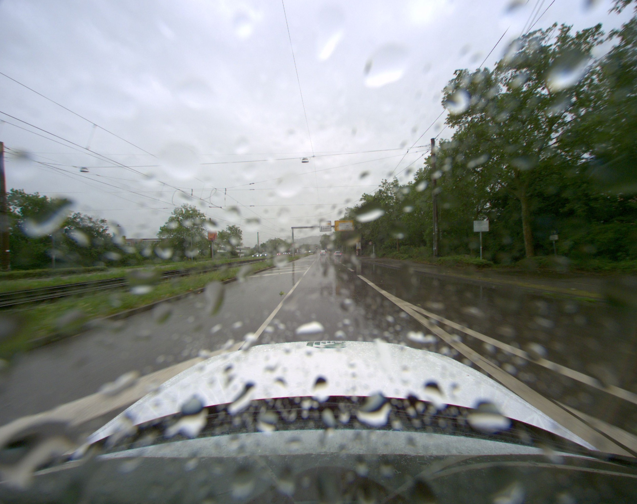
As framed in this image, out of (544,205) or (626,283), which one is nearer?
(626,283)

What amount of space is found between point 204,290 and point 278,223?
122 ft

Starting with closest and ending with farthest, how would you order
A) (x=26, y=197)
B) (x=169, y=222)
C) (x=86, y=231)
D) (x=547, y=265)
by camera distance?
(x=547, y=265), (x=26, y=197), (x=86, y=231), (x=169, y=222)

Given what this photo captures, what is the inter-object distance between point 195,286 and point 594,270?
20553 millimetres

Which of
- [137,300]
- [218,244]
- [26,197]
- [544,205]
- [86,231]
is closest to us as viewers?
[137,300]

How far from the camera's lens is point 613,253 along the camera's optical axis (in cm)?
1373

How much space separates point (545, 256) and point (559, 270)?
2.53 meters

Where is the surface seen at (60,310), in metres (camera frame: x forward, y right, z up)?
(5.14, -5.66, -1.28)

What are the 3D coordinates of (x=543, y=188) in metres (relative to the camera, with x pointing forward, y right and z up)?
(23.90, 22.07, 6.14)

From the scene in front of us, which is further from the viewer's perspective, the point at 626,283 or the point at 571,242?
the point at 571,242

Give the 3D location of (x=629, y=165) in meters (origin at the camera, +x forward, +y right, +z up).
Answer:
(16.77, 21.59, 5.93)

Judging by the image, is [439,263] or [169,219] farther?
[169,219]

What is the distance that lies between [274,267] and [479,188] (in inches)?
858

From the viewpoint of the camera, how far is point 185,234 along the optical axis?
54.7 meters

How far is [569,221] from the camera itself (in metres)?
24.4

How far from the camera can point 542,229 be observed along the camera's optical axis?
1972 centimetres

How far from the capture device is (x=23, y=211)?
1379 inches

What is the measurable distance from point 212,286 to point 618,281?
1737cm

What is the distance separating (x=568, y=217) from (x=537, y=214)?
244cm

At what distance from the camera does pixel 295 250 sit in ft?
153

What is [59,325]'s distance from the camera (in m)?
4.37

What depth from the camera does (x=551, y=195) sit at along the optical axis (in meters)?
23.8

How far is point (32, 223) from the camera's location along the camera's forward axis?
107 ft
